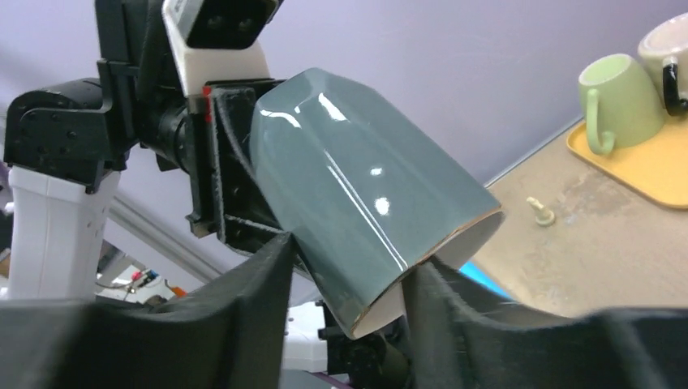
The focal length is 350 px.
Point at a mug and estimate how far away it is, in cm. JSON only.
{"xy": [378, 203], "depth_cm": 11.8}
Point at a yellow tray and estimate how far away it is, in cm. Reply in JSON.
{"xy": [648, 165], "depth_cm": 42.7}
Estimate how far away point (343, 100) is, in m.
0.140
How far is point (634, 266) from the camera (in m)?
0.365
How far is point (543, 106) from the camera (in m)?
0.606
